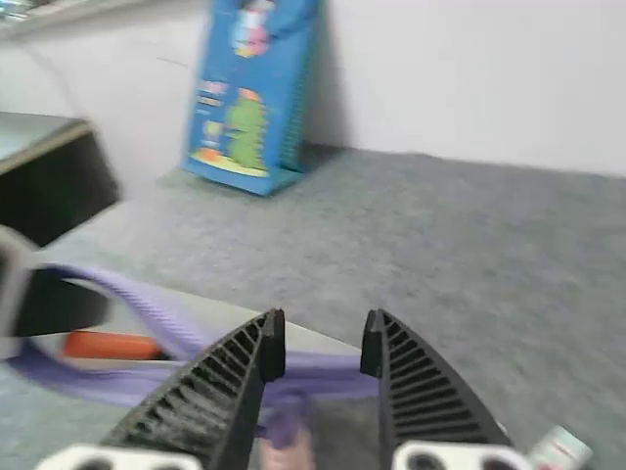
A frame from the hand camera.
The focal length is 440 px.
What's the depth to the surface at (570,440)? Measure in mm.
~240 mm.
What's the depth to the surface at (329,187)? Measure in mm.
~504 mm.
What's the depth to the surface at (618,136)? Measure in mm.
~418 mm.
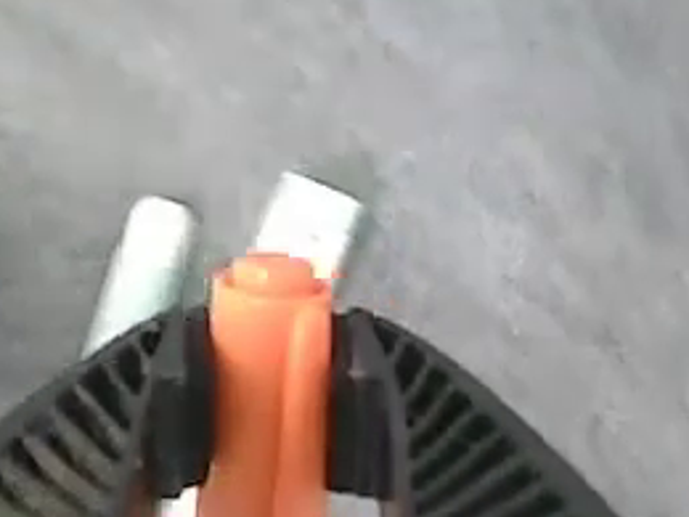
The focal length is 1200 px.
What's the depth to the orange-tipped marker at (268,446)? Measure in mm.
~131 mm.
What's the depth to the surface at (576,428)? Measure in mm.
~276 mm.
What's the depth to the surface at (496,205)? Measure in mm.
~281 mm.
